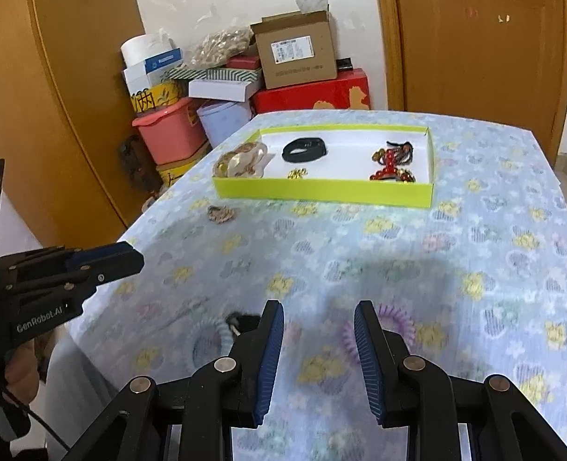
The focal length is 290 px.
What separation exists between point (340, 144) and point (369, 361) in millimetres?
388

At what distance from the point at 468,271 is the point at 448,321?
55mm

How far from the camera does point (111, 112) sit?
2.684 feet

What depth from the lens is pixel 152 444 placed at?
0.169ft

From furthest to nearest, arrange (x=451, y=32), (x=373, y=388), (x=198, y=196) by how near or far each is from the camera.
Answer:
(x=451, y=32), (x=198, y=196), (x=373, y=388)

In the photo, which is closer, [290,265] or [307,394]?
[307,394]

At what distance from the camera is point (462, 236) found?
241 millimetres

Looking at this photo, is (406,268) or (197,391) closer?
(197,391)

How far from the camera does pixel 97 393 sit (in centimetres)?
20.4

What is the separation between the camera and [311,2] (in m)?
0.67

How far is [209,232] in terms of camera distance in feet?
1.12

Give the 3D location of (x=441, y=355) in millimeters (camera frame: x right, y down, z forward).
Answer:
(111, 90, 168)

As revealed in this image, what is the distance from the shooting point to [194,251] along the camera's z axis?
0.32 metres

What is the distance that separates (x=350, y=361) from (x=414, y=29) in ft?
3.52

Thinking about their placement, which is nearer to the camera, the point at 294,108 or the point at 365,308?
the point at 365,308

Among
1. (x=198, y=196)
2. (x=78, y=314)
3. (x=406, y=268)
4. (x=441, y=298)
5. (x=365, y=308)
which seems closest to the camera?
(x=365, y=308)

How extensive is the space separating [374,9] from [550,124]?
95.5cm

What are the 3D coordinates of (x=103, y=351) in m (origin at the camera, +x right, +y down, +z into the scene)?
(-0.194, 0.124, 0.240)

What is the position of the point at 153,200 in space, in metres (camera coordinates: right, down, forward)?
(-0.502, -0.117, 1.021)

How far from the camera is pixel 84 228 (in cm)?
75.6

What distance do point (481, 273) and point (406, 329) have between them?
91mm

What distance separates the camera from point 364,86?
848mm

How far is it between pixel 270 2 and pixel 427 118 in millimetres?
806
